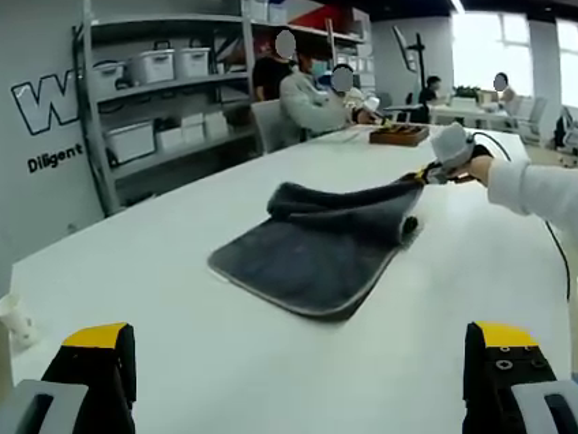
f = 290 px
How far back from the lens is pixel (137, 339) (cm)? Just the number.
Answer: 37.5
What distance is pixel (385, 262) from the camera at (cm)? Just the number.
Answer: 48.6
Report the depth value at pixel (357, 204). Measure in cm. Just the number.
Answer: 64.9
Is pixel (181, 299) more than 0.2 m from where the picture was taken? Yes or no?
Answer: Yes.
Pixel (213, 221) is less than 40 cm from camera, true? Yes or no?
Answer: No.
